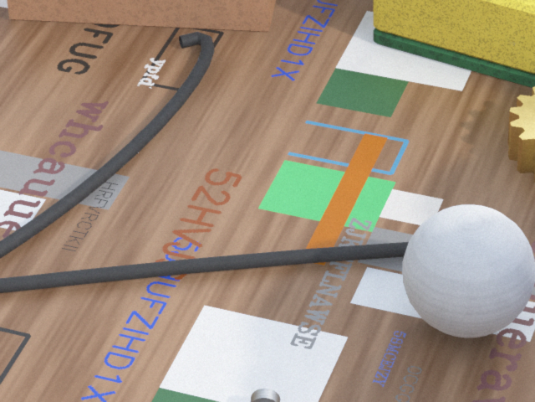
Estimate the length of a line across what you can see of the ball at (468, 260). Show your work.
Actual size ≈ 4.2 cm
Edge pixels: (468, 204), (468, 337)
Size in pixels = 337 − 204 = 133 px
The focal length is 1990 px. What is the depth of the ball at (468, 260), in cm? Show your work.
Depth = focal length × actual size ÷ size in pixels = 1990 × 4.2 ÷ 133 = 62.8 cm
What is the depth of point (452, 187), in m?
0.711
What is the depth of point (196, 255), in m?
0.687
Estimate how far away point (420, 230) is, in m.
0.638
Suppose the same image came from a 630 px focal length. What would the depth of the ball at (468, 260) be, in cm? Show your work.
Depth = focal length × actual size ÷ size in pixels = 630 × 4.2 ÷ 133 = 19.9 cm
